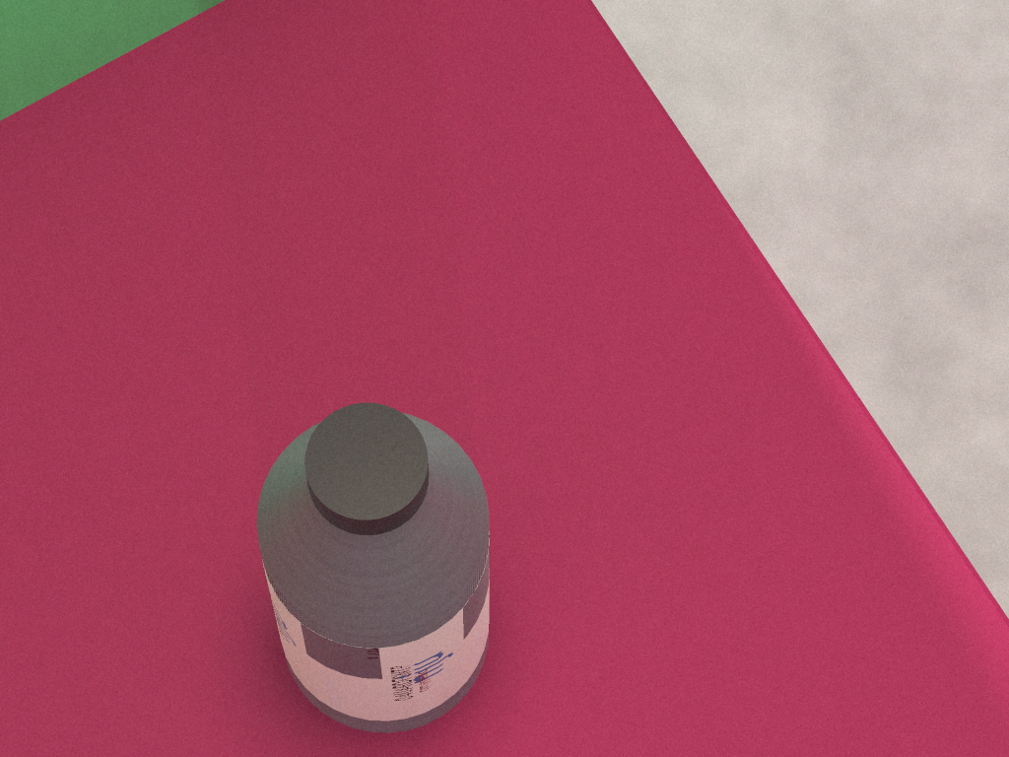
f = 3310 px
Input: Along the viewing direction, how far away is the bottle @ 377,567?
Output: The depth is 82.5 centimeters.
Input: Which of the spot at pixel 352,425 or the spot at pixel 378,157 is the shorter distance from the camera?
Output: Closer: the spot at pixel 352,425
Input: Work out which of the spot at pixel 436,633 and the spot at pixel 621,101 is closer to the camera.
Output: Looks like the spot at pixel 436,633.
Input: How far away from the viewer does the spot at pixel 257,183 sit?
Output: Its depth is about 100.2 centimeters.
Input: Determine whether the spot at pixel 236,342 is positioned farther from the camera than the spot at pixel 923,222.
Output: no
